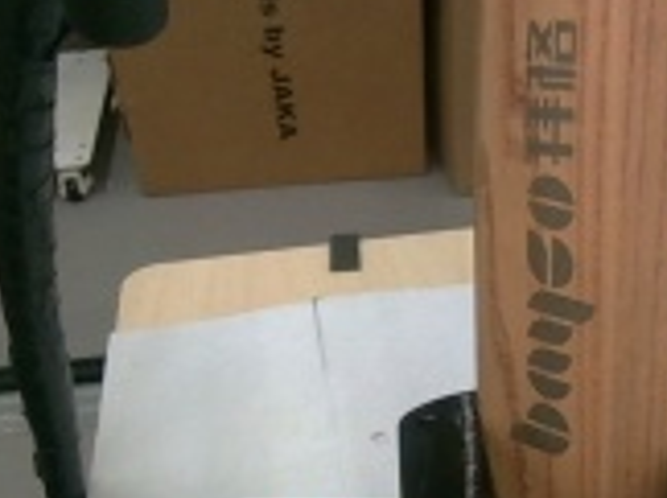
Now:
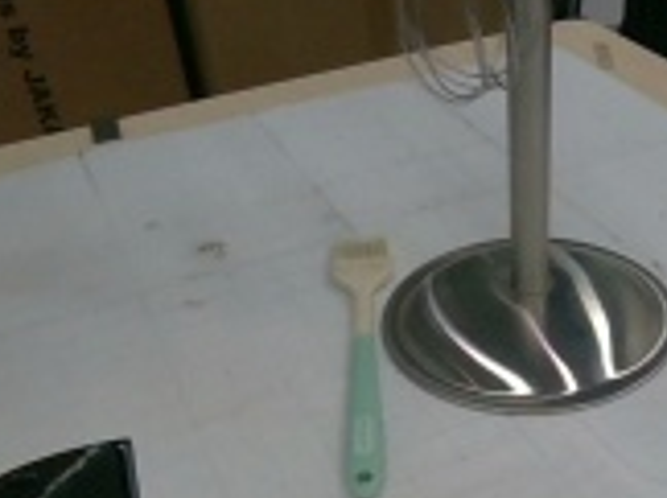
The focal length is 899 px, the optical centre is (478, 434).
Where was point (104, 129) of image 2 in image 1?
[344, 255]
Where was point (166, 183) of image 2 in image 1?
[401, 369]
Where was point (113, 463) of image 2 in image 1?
on the gripper
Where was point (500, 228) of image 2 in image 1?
out of view
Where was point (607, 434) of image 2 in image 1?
out of view
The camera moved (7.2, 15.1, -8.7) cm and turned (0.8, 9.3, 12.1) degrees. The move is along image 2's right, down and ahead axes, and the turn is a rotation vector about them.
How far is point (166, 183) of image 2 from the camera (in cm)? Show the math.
Same point in image 1: (401, 369)
Lens distortion: small
Without the rotation = (401, 369) rotated by (-0.8, -9.3, -12.1) degrees = (241, 414)
Parallax in y = 414 - 183 = 231 px
Pixels from centre = 414 - 434 = -20 px
Depth = (focal length * move down - pixels from centre * move ahead) / parallax = (899 * 15.1 - (-20) * (-8.7)) / 231 = (13574.9 - 174) / 231 = 13400.9 / 231 = 58.0 cm
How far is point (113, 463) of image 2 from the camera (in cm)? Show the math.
Same point in image 1: it moves with the camera, so can't triangulate
Depth by eye ~ 7.5 cm
